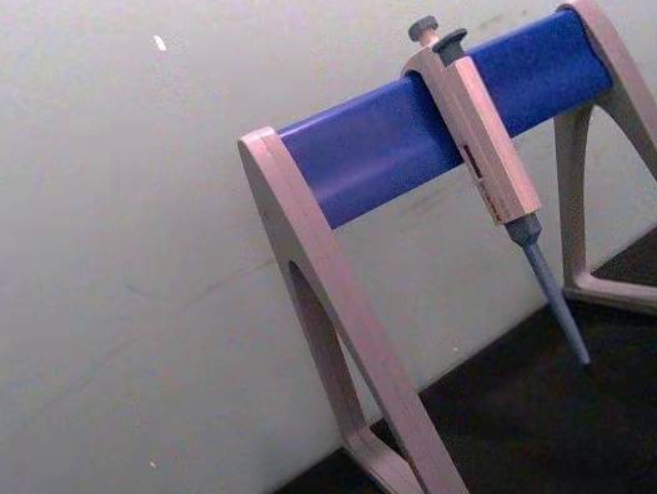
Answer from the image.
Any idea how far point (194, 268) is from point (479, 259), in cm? 25.5
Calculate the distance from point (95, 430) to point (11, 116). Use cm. 22.6
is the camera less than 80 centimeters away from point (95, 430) Yes.
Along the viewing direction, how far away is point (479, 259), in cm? 45.6
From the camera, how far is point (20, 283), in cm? 32.4
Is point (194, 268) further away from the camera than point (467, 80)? Yes.
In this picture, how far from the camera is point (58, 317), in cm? 33.5
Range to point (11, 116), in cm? 31.1
